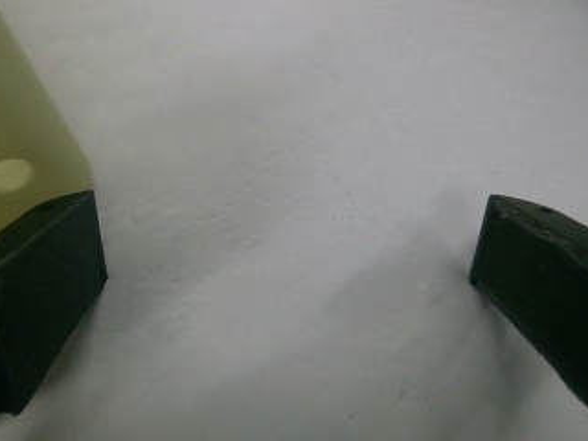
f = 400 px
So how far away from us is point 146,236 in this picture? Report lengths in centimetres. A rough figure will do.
10

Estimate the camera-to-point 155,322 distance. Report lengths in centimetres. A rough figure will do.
9

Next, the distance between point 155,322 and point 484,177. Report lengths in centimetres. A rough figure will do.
9

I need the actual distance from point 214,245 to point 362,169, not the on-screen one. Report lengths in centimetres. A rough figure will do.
5

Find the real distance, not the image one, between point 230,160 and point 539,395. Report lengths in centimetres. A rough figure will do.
9

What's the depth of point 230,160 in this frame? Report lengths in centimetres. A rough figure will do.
11

